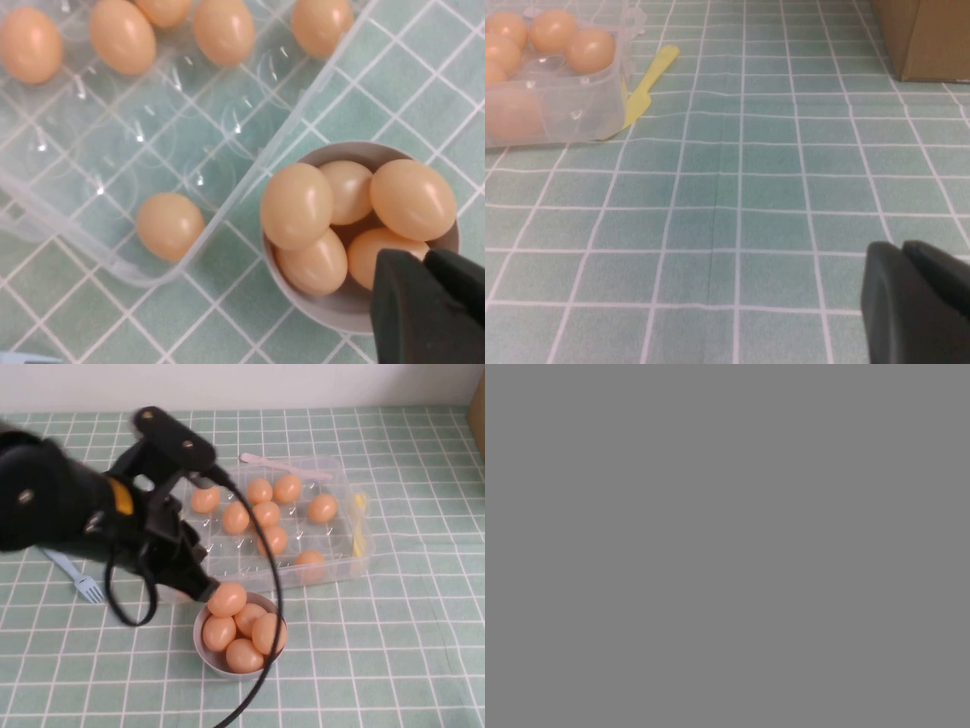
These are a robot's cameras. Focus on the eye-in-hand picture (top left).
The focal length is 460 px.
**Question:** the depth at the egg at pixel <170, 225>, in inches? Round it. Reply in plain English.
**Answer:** In this image, the depth of the egg at pixel <170, 225> is roughly 11 in.

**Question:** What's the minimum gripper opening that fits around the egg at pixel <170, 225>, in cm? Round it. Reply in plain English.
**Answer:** To grasp the egg at pixel <170, 225>, the gripper must open about 4 cm.

